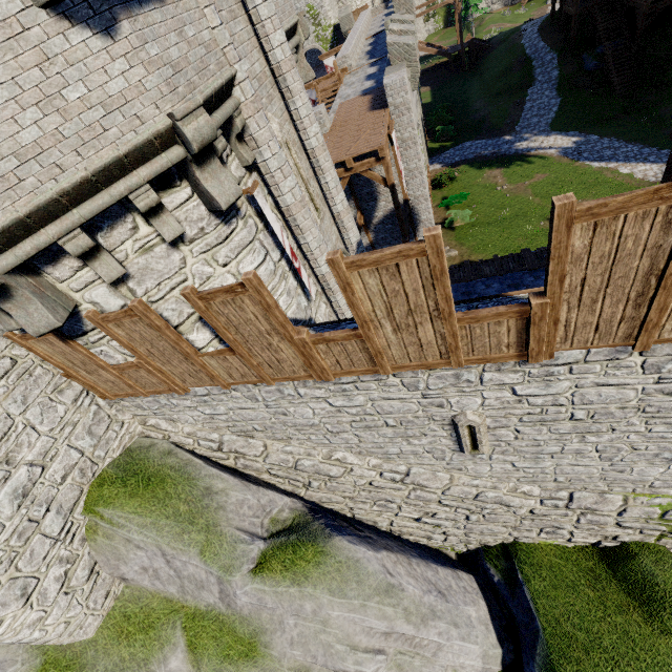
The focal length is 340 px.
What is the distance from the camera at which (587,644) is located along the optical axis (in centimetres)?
775

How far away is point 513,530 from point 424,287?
29.4 feet

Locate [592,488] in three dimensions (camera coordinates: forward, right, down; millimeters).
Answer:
(7473, 5710, 3398)

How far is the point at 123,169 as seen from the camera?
438 cm

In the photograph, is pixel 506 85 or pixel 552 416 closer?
pixel 552 416

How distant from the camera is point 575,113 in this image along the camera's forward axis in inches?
1090

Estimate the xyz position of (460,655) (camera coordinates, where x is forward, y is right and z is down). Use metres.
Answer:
(8.41, 3.11, 8.00)

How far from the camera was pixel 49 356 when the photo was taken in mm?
6160

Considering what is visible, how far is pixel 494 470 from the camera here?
746 centimetres

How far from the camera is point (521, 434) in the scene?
599cm

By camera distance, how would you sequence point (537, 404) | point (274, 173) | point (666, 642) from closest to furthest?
1. point (537, 404)
2. point (274, 173)
3. point (666, 642)

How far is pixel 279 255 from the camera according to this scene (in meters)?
7.29

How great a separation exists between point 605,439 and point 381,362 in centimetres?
427

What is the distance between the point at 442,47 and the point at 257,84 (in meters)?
53.6

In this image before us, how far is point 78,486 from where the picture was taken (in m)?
6.68

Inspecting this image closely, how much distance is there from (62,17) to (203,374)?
4663 millimetres

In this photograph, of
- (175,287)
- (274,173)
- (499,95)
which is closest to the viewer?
(175,287)

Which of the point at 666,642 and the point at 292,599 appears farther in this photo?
the point at 666,642

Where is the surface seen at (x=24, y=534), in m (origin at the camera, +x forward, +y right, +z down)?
(5.82, -5.40, 3.45)

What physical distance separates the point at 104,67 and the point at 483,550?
1349 centimetres

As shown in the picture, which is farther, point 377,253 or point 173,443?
point 173,443

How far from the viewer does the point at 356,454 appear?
7.83 m

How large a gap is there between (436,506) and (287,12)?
1314cm
